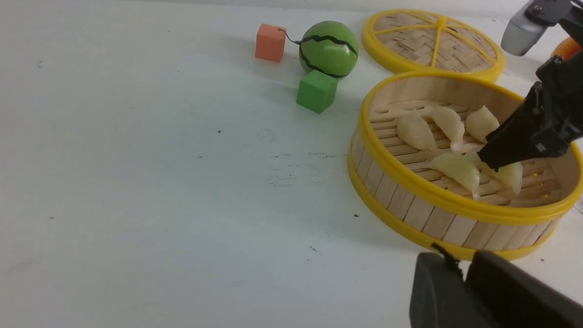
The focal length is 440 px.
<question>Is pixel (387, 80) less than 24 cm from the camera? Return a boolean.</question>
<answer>False</answer>
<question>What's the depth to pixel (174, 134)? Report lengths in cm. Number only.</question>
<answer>47.5</answer>
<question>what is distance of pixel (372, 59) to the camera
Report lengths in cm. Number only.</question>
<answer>65.9</answer>
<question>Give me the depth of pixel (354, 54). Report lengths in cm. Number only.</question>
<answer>55.2</answer>
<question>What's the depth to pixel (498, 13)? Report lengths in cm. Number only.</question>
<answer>86.2</answer>
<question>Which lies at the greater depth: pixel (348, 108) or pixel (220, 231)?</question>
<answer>pixel (348, 108)</answer>
